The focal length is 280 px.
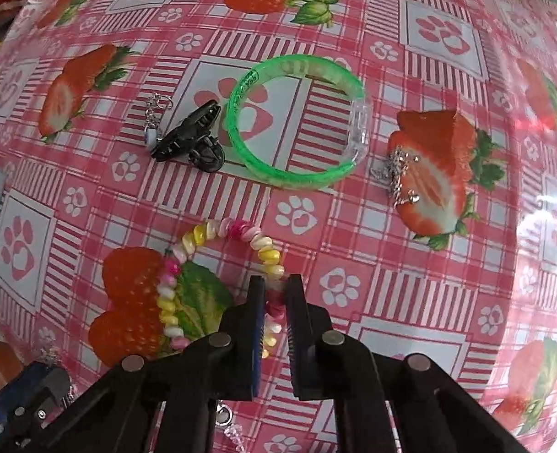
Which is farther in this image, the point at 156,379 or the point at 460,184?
the point at 460,184

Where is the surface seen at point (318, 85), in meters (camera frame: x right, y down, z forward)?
(0.023, -0.081, 0.147)

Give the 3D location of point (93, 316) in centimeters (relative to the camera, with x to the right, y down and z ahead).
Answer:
(-10.4, 5.2, 12.9)

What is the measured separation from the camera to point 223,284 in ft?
0.432

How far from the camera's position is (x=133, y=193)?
139 millimetres

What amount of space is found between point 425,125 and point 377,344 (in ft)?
0.408

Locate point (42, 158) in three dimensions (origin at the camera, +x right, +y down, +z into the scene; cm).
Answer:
(-16.8, -4.6, 14.4)

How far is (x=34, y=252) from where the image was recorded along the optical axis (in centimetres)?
13.4

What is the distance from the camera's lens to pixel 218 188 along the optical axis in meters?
0.139

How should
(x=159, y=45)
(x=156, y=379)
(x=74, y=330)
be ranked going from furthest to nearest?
(x=159, y=45) → (x=74, y=330) → (x=156, y=379)

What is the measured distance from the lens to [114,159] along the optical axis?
142mm

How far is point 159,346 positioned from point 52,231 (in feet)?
0.329

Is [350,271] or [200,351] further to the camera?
[350,271]

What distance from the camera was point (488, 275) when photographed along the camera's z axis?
12.8 centimetres

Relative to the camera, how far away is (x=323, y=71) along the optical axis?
0.141 metres

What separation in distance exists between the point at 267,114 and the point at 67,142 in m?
0.136

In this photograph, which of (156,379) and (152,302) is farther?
(152,302)

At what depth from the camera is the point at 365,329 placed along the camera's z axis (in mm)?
128

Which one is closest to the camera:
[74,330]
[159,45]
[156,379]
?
[156,379]

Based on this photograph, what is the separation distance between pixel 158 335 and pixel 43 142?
0.163 metres

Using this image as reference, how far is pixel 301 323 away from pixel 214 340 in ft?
0.095

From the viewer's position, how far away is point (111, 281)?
0.433 feet

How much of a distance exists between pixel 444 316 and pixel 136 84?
0.753 feet
